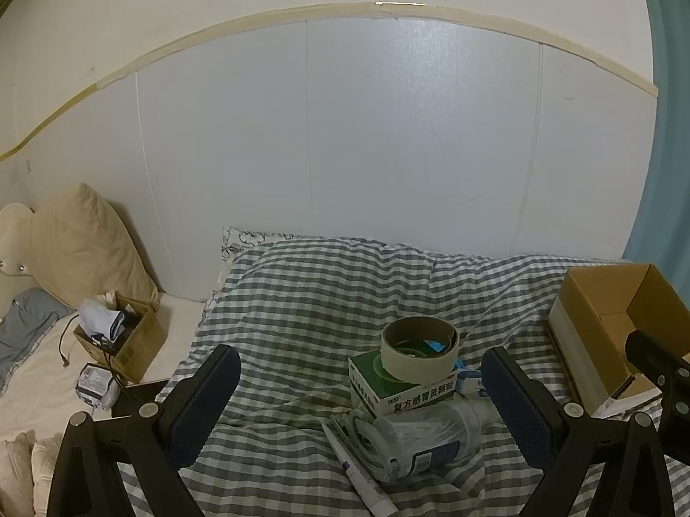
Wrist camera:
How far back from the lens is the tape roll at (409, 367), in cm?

24.5

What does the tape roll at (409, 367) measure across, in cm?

7.1

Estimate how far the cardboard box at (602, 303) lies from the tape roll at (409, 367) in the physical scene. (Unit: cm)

26.4

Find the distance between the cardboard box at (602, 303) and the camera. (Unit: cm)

27.1

